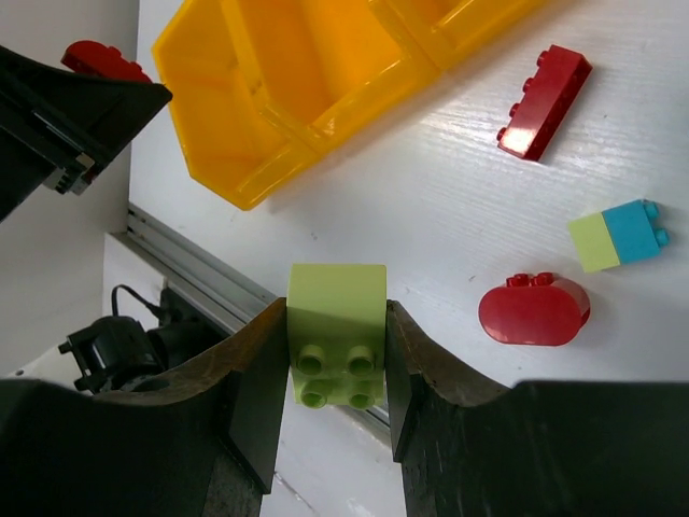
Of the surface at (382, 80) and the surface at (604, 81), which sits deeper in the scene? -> the surface at (382, 80)
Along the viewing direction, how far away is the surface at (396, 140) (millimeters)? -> 345 mm
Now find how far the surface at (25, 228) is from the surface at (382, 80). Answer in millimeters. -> 603 mm
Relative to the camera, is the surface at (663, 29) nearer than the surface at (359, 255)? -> yes
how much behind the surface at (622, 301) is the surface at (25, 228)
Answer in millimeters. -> 357 mm
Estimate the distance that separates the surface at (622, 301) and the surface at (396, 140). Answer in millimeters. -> 199 mm
